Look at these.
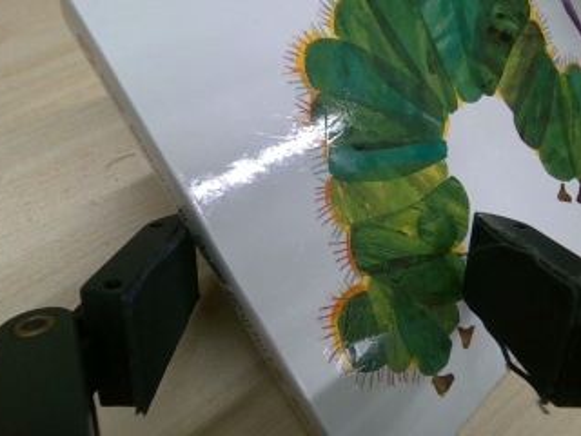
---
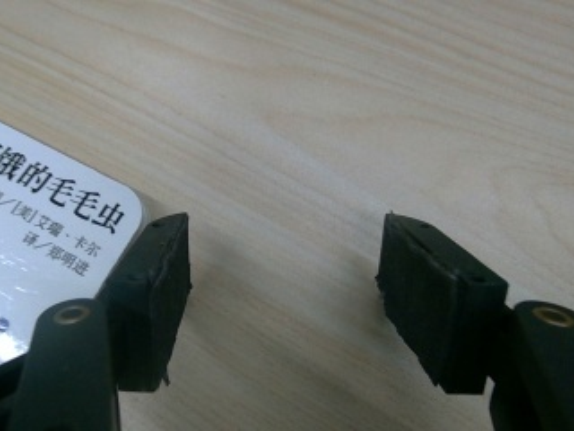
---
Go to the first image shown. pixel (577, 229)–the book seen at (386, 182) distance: 6.7cm
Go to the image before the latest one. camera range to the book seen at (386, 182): 8.6cm
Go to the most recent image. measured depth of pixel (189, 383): 10.1cm
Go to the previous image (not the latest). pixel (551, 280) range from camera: 6.8cm
